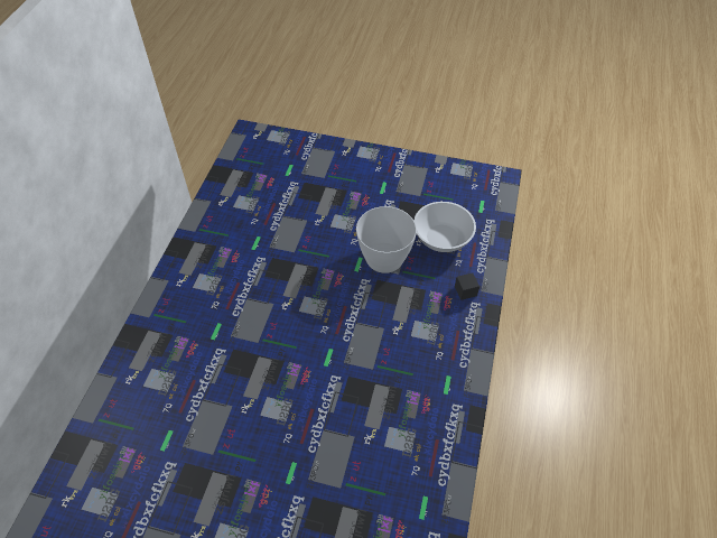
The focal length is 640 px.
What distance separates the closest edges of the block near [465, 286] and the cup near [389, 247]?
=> approx. 0.080 metres
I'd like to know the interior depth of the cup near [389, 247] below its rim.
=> approx. 0.070 metres
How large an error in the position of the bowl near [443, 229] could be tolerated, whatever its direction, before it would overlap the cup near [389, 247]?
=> approx. 0.014 metres
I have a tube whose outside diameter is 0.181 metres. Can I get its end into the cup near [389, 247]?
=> nope
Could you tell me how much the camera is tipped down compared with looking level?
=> approx. 54°
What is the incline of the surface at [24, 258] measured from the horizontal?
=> approx. 90°
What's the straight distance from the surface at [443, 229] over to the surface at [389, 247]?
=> approx. 0.096 metres
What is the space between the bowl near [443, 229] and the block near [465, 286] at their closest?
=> approx. 0.047 metres
